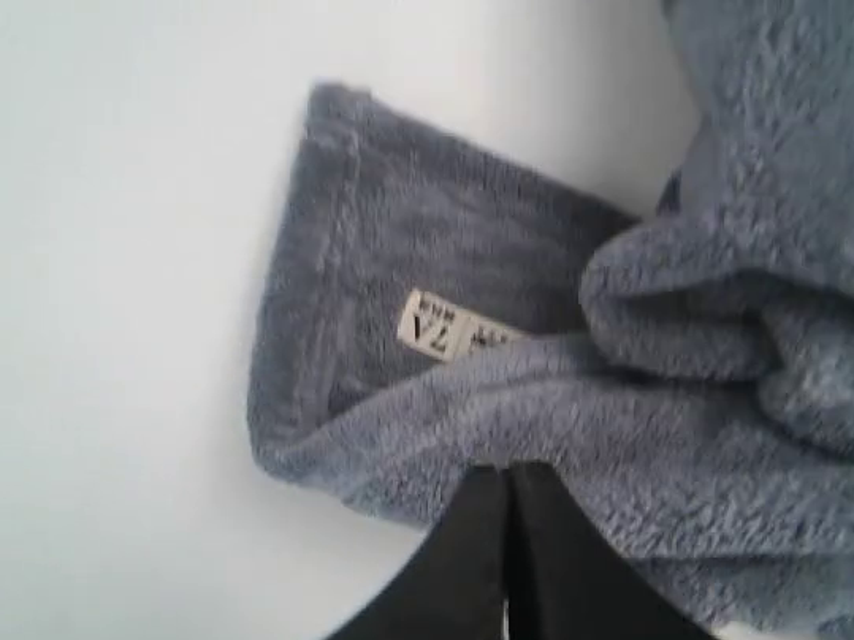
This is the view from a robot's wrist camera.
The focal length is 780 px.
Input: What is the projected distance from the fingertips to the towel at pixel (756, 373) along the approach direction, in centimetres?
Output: 8.6
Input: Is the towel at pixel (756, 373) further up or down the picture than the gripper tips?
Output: up
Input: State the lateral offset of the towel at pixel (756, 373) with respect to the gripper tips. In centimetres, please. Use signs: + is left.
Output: -6.4
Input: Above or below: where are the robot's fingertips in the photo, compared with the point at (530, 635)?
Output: above
